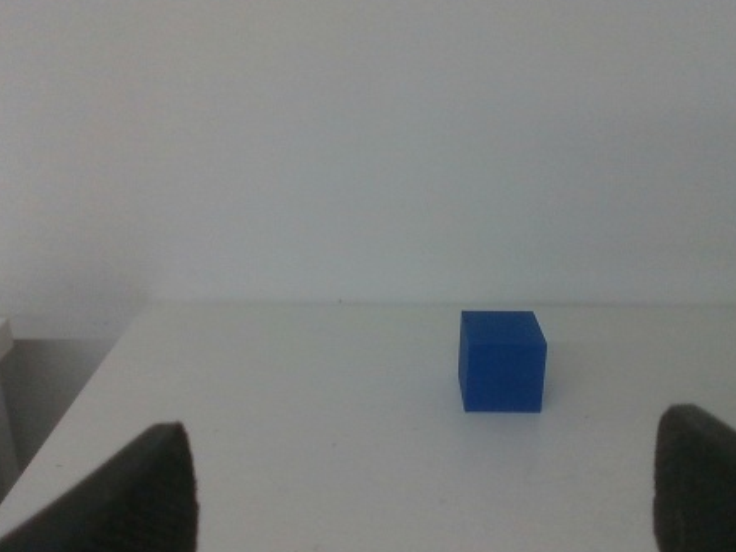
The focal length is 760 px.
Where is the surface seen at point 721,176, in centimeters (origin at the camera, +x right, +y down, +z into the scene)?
(28.8, -8.1, 60.2)

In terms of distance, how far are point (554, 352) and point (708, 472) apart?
494 mm

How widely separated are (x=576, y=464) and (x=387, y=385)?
5.88 inches

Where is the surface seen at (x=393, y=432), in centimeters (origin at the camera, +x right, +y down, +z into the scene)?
(1.7, 10.0, 48.4)

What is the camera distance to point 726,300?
643mm

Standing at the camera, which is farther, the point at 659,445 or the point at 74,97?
the point at 74,97

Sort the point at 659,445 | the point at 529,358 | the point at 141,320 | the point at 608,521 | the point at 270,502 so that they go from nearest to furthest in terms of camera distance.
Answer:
1. the point at 659,445
2. the point at 608,521
3. the point at 270,502
4. the point at 529,358
5. the point at 141,320

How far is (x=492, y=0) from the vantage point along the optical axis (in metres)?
0.563

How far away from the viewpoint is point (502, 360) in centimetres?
47.9

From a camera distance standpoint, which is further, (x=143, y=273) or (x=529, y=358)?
(x=143, y=273)

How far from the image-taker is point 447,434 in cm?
48.0

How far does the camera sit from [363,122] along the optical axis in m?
0.604

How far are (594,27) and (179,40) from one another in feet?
1.032

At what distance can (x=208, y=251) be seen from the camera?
0.655 m

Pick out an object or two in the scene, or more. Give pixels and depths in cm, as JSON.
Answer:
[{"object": "blue cube", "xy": [502, 360], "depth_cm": 47.9}]

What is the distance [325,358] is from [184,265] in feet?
0.541

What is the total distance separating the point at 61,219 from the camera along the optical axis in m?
0.652

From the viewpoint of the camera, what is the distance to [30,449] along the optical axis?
0.741m
